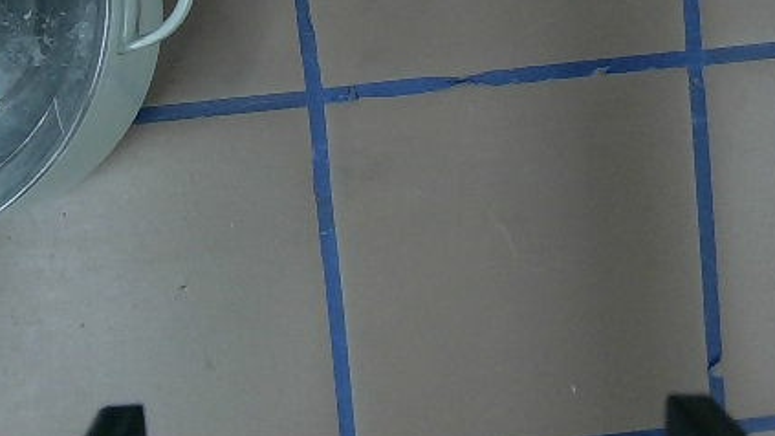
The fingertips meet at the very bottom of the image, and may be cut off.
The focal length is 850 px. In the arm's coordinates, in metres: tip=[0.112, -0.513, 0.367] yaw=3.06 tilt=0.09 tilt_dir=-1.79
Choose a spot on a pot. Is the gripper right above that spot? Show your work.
Pot: at (123, 85)
Where the gripper would land: (352, 199)
Error right in the image ~ -0.115 m
Error up in the image ~ 0.071 m
Image right, in the arm's axes = (cos(yaw), sin(yaw)) = (cos(3.06), sin(3.06)) = (-0.997, 0.082)
Image up, in the arm's axes = (-sin(yaw), cos(yaw)) = (-0.082, -0.997)
Move = error right * image right + error up * image up = -0.115 * (-0.997, 0.082) + 0.071 * (-0.082, -0.997) = (0.109, -0.080) m
New position = tip + move = (0.112, -0.513) + (0.109, -0.080) = (0.221, -0.593) m
Length of the move = sqrt(0.109**2 + (-0.080)**2) = 0.135 m
Lined up (within 0.02 m)? 0.135 >= 0.02, so no
